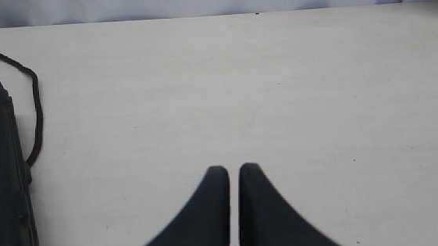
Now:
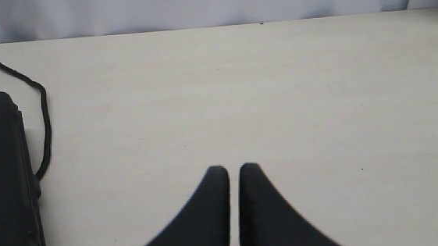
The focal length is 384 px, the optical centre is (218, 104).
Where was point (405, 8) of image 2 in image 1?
[401, 1]
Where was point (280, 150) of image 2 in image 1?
[274, 140]
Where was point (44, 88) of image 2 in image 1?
[35, 75]
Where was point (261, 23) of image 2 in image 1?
[257, 13]
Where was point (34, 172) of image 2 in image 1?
[25, 159]
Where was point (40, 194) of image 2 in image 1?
[31, 181]
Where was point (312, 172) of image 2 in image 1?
[306, 162]
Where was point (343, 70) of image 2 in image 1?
[338, 62]
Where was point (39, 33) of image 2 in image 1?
[30, 19]
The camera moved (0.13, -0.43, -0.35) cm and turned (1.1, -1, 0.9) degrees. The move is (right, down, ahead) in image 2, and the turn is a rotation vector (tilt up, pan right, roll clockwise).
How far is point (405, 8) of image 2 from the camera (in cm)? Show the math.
Same point in image 1: (401, 1)
Lens distortion: small
With the camera's turn undone = (401, 1) rotated by (-1.1, 1, -0.9) degrees = (407, 5)
Parallax in y = 5 - 8 = -3 px, too small to triangulate
Depth ≈ 74.1 cm
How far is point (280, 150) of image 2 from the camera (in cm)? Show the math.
Same point in image 1: (274, 140)
Lens distortion: small
With the camera's turn undone = (274, 140) rotated by (-1.1, 1, -0.9) degrees = (282, 147)
Parallax in y = 147 - 150 = -3 px, too small to triangulate
Depth ≈ 42.5 cm
